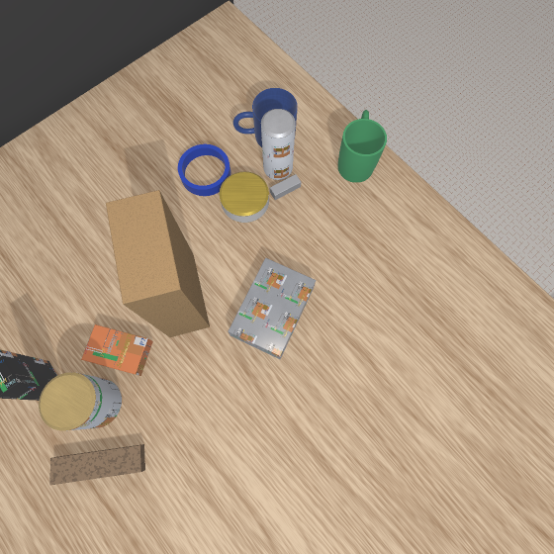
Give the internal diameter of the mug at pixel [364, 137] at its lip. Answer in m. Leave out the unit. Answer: 0.065
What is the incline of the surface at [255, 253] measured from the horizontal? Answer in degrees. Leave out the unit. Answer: 0
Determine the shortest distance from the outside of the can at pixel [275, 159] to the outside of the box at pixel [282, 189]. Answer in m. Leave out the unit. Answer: 0.009
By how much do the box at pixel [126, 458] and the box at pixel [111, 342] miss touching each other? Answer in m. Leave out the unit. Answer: 0.101
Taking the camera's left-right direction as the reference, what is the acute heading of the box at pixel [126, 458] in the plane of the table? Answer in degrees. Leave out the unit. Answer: 8
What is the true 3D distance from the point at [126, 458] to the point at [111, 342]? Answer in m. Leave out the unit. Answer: 0.170
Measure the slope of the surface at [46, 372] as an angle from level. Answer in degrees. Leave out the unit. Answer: 90
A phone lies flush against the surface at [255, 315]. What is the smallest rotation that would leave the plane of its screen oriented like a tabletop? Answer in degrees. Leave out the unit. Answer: 0
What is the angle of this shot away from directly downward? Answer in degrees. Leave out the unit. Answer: 17
